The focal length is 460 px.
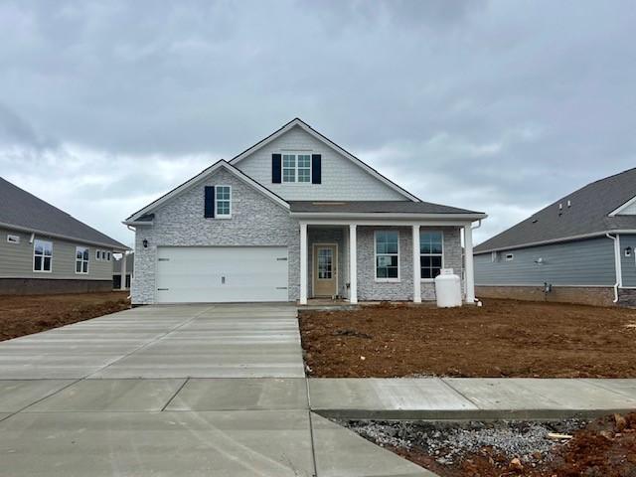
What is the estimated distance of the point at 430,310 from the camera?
14.3 metres

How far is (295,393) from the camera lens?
5.41 meters

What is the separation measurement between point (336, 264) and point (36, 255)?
15714mm

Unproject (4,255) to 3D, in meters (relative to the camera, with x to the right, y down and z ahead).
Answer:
(-14.02, 0.78, 20.47)

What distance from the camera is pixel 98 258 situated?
30.0 meters

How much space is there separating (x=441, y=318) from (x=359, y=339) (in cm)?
429

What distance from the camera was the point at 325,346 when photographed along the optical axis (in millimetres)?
8461

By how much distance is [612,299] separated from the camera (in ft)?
56.7

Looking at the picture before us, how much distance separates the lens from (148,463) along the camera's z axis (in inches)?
139

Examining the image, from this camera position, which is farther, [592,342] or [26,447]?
[592,342]

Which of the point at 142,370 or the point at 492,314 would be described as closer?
the point at 142,370

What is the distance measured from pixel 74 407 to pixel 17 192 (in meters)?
25.5

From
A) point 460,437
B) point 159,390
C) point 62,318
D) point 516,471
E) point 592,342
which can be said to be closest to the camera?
point 516,471

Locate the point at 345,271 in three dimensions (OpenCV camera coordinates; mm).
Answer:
(1026, 1250, 17188)

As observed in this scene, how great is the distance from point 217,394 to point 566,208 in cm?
2302

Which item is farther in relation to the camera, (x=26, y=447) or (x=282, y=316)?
(x=282, y=316)

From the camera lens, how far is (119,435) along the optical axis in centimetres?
408

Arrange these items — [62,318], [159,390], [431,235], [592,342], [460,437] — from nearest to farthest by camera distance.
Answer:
[460,437]
[159,390]
[592,342]
[62,318]
[431,235]

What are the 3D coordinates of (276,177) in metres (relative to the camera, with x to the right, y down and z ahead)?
(-1.70, -2.52, 18.88)

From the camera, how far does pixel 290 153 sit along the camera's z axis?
19109 millimetres

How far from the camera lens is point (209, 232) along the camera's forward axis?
1644cm

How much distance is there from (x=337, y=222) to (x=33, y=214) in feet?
58.7

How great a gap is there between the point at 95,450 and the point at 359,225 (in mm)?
12632
